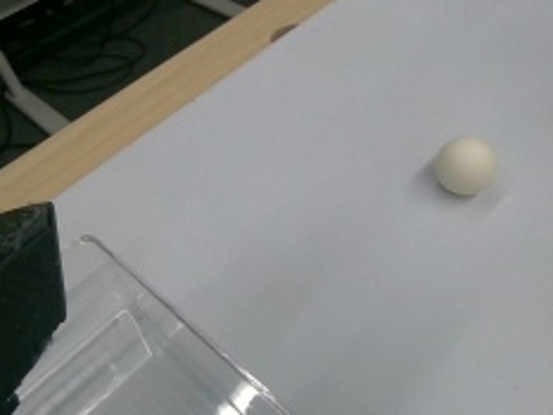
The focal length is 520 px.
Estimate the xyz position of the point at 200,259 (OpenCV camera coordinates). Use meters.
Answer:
(-0.053, 0.036, 0.361)

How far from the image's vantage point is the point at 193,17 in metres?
1.930

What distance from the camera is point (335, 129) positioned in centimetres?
42.7

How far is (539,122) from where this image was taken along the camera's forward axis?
0.406 metres

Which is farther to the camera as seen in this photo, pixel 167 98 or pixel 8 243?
pixel 167 98

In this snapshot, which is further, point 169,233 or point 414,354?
point 169,233

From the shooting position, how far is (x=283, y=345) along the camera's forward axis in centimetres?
31.6

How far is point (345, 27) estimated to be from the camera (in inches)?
20.28

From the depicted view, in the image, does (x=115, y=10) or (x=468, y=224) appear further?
(x=115, y=10)

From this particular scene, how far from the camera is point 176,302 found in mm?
342

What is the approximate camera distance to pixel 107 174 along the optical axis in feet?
1.389

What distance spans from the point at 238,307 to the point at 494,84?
11.44 inches

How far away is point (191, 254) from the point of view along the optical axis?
1.194ft

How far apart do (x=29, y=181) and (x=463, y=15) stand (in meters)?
0.443

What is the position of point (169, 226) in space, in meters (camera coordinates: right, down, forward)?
(-0.079, 0.014, 0.382)

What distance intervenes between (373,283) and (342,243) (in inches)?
1.46

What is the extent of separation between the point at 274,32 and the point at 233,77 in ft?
0.357

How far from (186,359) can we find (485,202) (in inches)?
8.99

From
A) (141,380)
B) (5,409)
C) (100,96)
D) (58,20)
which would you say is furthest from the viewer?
(58,20)

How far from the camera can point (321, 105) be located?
447 mm

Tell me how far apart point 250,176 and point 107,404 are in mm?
189

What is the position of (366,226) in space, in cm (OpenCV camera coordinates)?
(6.3, 1.3, 36.3)

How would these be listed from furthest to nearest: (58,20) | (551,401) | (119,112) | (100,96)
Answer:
(58,20)
(100,96)
(119,112)
(551,401)
